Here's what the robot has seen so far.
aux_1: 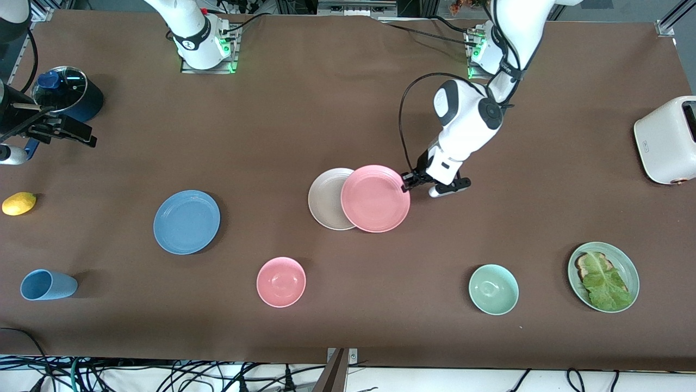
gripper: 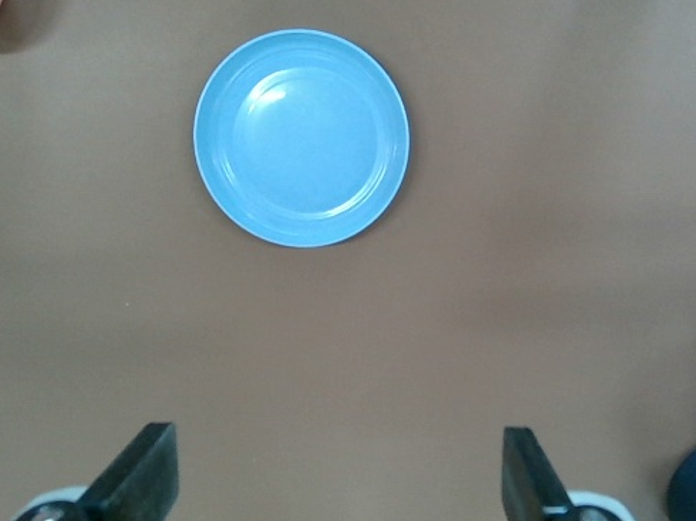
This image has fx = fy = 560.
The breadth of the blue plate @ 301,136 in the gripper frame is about 20.0 centimeters.
